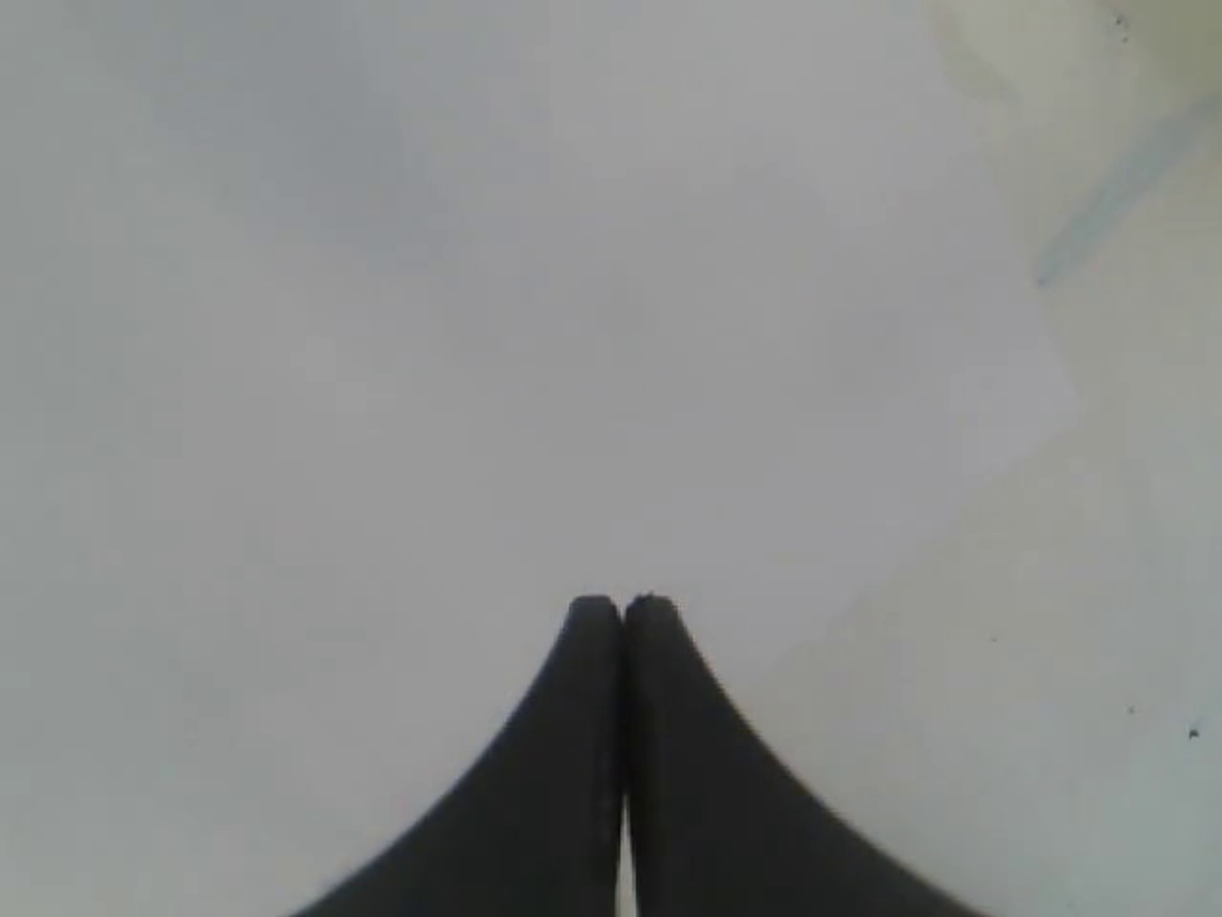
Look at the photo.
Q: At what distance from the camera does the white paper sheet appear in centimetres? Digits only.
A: 14.6
